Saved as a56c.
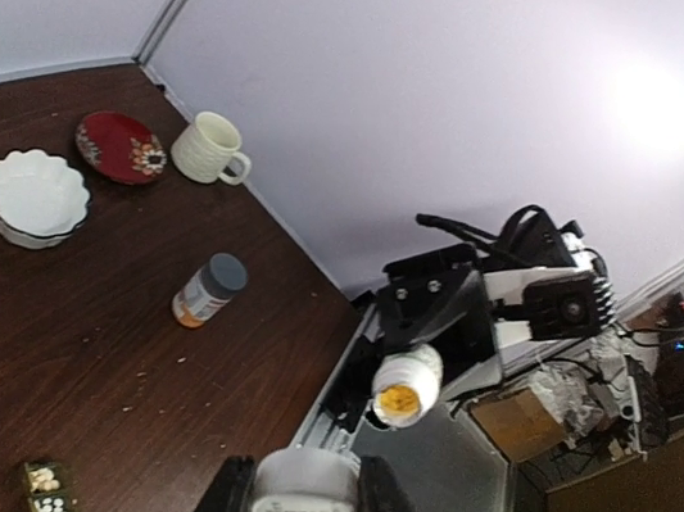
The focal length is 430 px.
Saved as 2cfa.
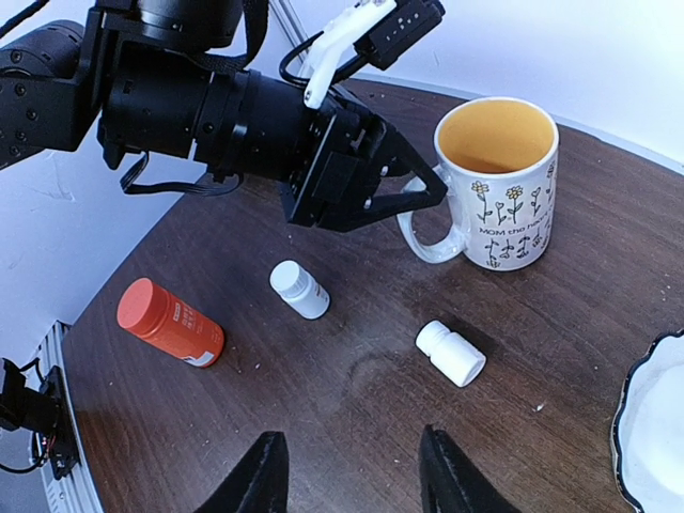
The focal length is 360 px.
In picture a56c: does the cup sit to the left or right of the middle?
Left.
